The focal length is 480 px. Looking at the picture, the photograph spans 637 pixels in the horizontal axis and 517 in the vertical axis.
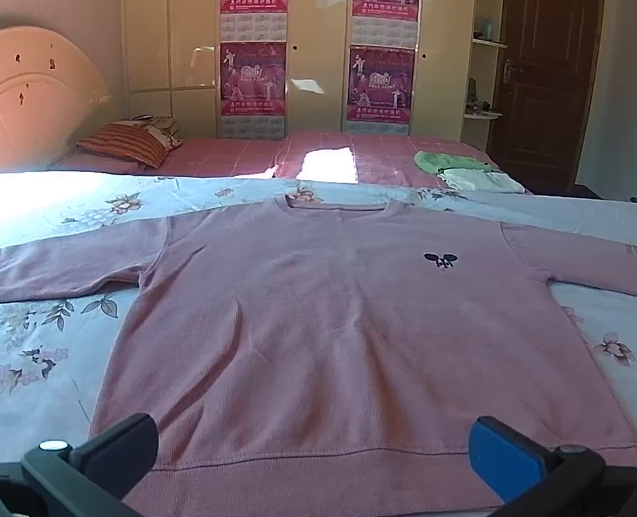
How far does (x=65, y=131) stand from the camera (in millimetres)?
1899

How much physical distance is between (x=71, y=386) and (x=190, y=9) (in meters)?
2.635

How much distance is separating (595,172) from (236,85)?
2.700 metres

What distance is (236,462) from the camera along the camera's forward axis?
0.327 meters

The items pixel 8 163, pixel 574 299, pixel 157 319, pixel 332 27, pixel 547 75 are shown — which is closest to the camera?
pixel 157 319

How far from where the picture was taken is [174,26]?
248.7cm

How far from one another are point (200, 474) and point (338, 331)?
20.8cm

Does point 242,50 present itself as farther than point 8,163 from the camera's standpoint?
Yes

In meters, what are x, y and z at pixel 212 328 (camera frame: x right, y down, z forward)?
(-0.107, 0.069, 0.472)

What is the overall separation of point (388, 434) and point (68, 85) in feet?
6.990

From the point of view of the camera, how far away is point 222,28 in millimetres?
2523

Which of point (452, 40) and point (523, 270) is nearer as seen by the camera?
point (523, 270)

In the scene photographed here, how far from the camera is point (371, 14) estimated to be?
251.1 centimetres

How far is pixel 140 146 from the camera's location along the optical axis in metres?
1.957

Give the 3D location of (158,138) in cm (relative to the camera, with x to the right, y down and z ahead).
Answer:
(-73.5, -56.7, 209.8)

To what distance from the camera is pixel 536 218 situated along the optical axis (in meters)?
0.766

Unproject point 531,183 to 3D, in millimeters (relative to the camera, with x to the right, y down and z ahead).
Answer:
(1631, -608, 3428)

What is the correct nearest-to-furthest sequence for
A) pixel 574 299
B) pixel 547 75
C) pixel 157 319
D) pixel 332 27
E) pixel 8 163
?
pixel 157 319 → pixel 574 299 → pixel 8 163 → pixel 332 27 → pixel 547 75

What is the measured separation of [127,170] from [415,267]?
1628 millimetres

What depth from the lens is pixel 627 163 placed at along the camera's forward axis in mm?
2862

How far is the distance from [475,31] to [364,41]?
81.3 centimetres

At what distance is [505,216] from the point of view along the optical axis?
2.505 ft

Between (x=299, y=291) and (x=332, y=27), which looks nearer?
(x=299, y=291)
